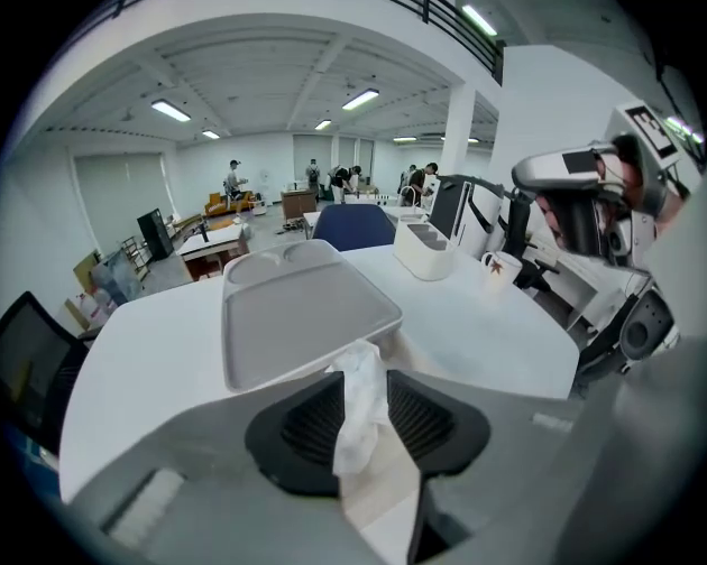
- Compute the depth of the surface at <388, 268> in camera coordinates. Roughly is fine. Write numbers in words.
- seventeen inches
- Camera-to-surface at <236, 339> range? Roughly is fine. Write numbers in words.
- six inches
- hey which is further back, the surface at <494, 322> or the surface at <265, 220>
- the surface at <265, 220>
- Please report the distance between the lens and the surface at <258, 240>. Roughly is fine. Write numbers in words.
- one hundred twenty-one inches
